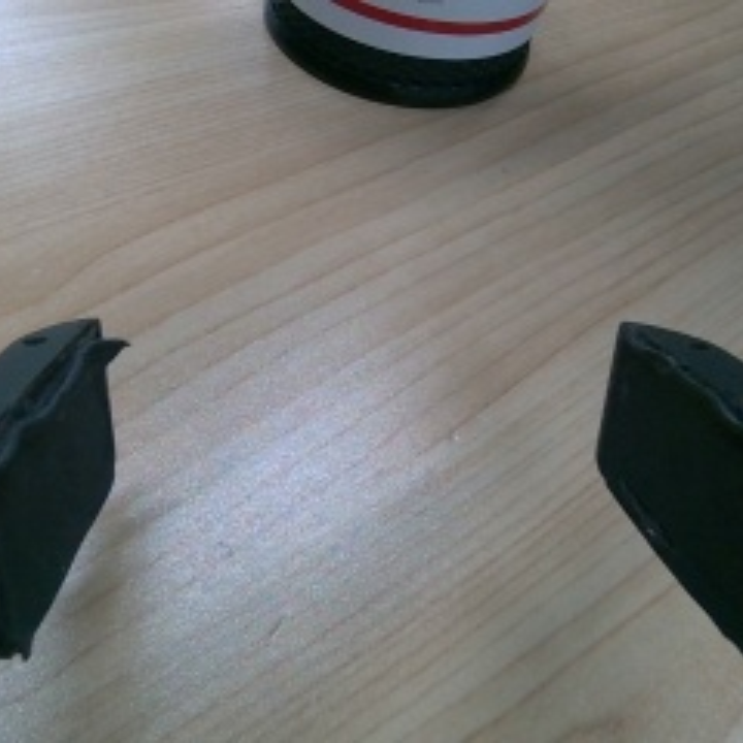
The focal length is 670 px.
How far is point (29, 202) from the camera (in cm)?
15.3
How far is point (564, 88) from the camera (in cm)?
20.6
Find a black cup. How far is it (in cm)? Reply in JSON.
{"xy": [407, 44], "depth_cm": 17.6}
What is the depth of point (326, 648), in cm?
11.1
